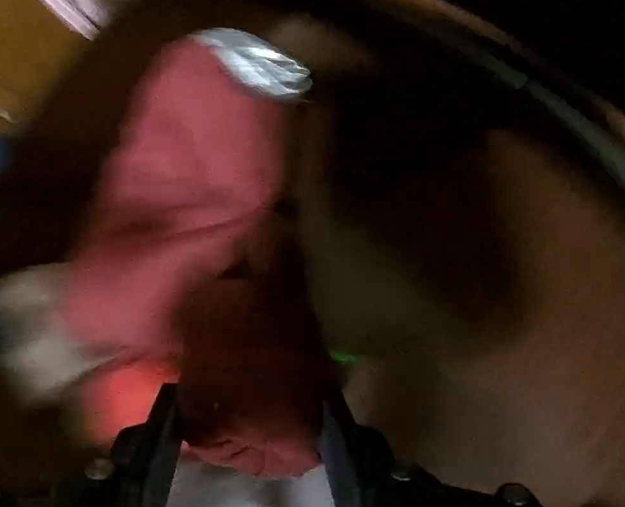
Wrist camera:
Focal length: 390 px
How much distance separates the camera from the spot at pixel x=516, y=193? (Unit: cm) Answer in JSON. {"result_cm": 12.5}
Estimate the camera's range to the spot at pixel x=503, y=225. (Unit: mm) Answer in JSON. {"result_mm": 124}
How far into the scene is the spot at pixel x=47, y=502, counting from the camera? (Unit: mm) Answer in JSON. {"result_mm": 49}
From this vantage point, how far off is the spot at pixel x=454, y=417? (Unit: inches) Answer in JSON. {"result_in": 4.5}
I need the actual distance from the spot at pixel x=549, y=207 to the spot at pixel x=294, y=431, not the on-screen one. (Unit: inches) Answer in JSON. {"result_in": 4.4}
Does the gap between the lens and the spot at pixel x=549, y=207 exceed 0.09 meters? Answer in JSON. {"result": true}
